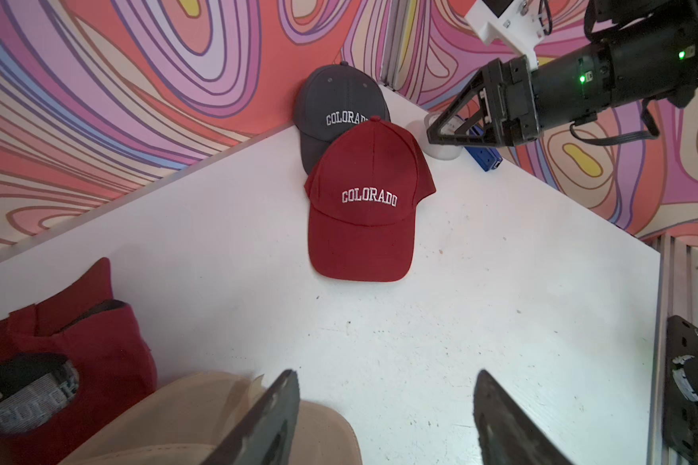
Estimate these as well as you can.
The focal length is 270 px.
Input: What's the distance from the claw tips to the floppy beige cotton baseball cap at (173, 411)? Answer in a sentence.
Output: The floppy beige cotton baseball cap at (173, 411) sits 7.8 inches from the gripper's fingertips.
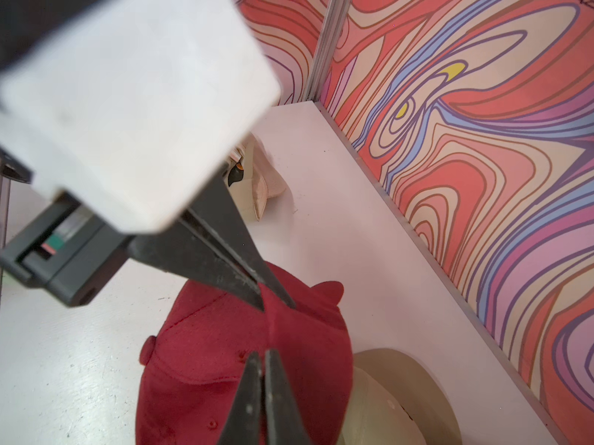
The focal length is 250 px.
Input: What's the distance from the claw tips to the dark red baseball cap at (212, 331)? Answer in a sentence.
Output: The dark red baseball cap at (212, 331) sits 2.4 inches from the gripper's fingertips.
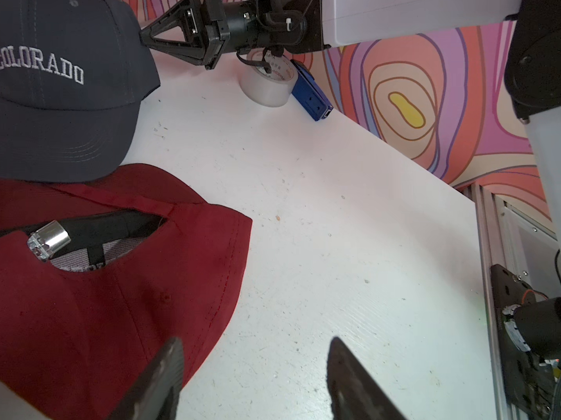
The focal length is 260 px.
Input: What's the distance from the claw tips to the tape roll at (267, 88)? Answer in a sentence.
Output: The tape roll at (267, 88) sits 16.8 inches from the gripper's fingertips.
